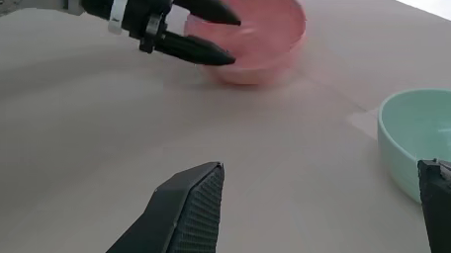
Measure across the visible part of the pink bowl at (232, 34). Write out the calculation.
Real size ≈ 12.2 cm
Endpoints: (194, 34), (303, 34)
Size in the image = 303 − 194 = 109 px
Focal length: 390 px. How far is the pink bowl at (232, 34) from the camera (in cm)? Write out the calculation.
Distance = focal length × real size ÷ size in the image = 390 × 12.2 ÷ 109 = 43.7 cm
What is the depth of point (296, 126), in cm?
36.5
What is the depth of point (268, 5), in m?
0.463
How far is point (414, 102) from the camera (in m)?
0.333
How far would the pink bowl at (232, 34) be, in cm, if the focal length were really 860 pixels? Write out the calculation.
Distance = focal length × real size ÷ size in the image = 860 × 12.2 ÷ 109 = 96.3 cm
